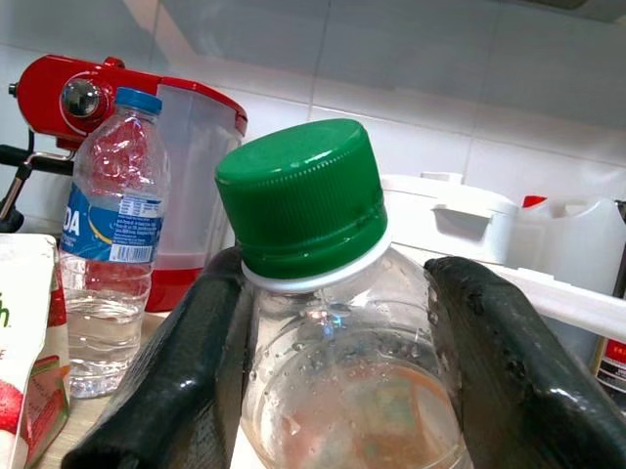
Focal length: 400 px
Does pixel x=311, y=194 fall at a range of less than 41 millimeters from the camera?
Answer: no
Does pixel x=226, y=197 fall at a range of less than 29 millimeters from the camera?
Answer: no
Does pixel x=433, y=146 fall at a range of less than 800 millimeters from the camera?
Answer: yes
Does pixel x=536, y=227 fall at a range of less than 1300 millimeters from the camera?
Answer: yes
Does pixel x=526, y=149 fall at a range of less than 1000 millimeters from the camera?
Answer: yes
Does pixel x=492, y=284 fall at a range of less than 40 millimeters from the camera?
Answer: no
